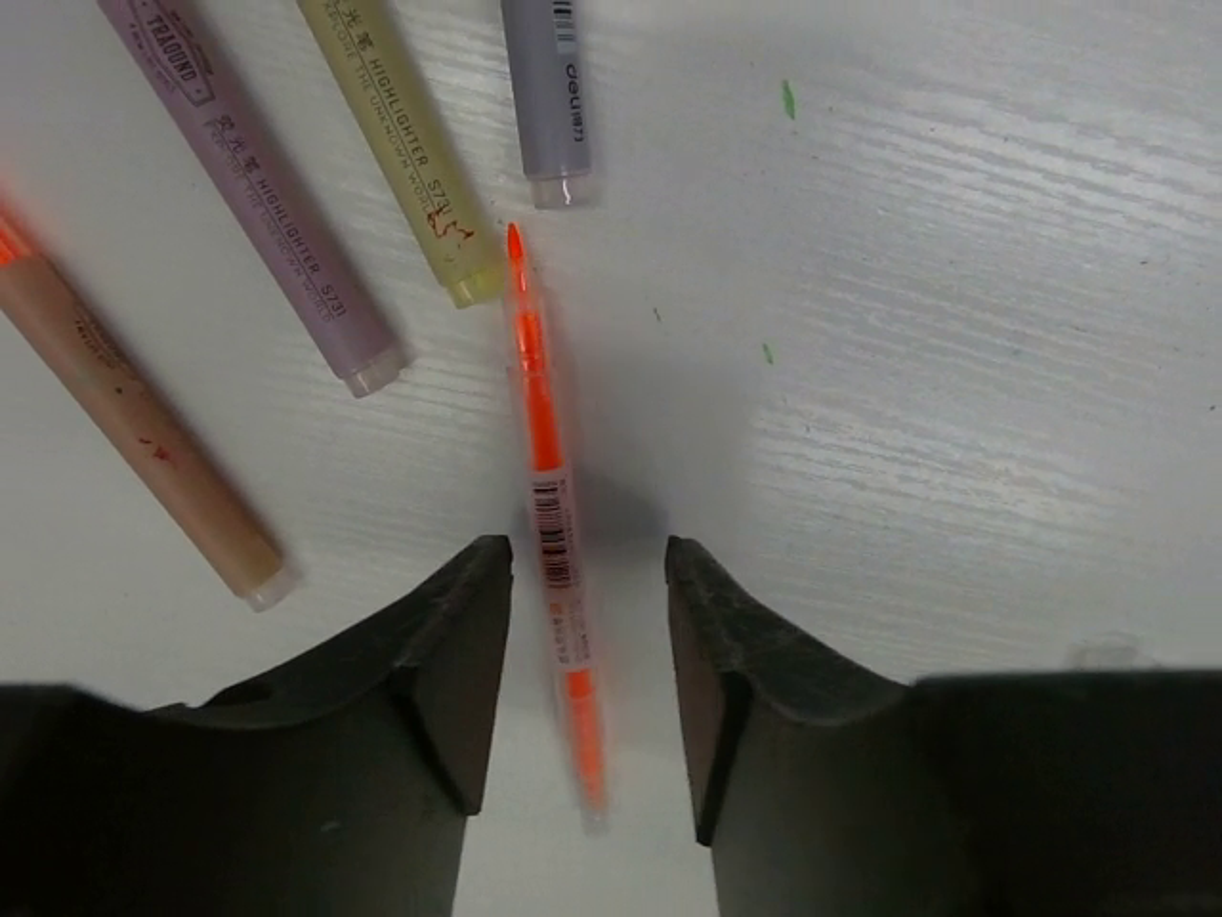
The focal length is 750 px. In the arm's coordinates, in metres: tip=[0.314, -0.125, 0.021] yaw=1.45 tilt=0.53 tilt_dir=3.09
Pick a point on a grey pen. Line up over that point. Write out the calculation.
Grey pen: pixel (537, 85)
Spot straight below the gripper: (589, 535)
Offset right in the picture ~ -0.005 m
Offset up in the picture ~ 0.083 m
Picture right, in the arm's axes = (cos(yaw), sin(yaw)) = (cos(1.45), sin(1.45)) = (0.121, 0.993)
Picture up, in the arm's axes = (-sin(yaw), cos(yaw)) = (-0.993, 0.121)
Move = offset right * picture right + offset up * picture up = -0.005 * (0.121, 0.993) + 0.083 * (-0.993, 0.121) = (-0.083, 0.005) m
New position = tip + move = (0.314, -0.125) + (-0.083, 0.005) = (0.231, -0.120) m
Distance to move = sqrt((-0.083)**2 + 0.005**2) = 0.083 m
Already lined up (within 0.02 m)? 0.083 >= 0.02, so no
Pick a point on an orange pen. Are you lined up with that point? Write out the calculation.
Orange pen: pixel (554, 507)
Spot straight below the gripper: (589, 535)
Offset right in the picture ~ -0.006 m
Offset up in the picture ~ 0.007 m
Picture right, in the arm's axes = (cos(yaw), sin(yaw)) = (cos(1.45), sin(1.45)) = (0.121, 0.993)
Picture up, in the arm's axes = (-sin(yaw), cos(yaw)) = (-0.993, 0.121)
Move = offset right * picture right + offset up * picture up = -0.006 * (0.121, 0.993) + 0.007 * (-0.993, 0.121) = (-0.008, -0.005) m
New position = tip + move = (0.314, -0.125) + (-0.008, -0.005) = (0.306, -0.130) m
Distance to move = sqrt((-0.008)**2 + (-0.005)**2) = 0.009 m
Lined up (within 0.02 m)? 0.009 < 0.02, so yes
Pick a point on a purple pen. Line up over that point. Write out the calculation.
Purple pen: pixel (201, 94)
Spot straight below the gripper: (589, 535)
Offset right in the picture ~ -0.059 m
Offset up in the picture ~ 0.082 m
Picture right, in the arm's axes = (cos(yaw), sin(yaw)) = (cos(1.45), sin(1.45)) = (0.121, 0.993)
Picture up, in the arm's axes = (-sin(yaw), cos(yaw)) = (-0.993, 0.121)
Move = offset right * picture right + offset up * picture up = -0.059 * (0.121, 0.993) + 0.082 * (-0.993, 0.121) = (-0.089, -0.049) m
New position = tip + move = (0.314, -0.125) + (-0.089, -0.049) = (0.225, -0.174) m
Distance to move = sqrt((-0.089)**2 + (-0.049)**2) = 0.102 m
Already lined up (within 0.02 m)? 0.102 >= 0.02, so no
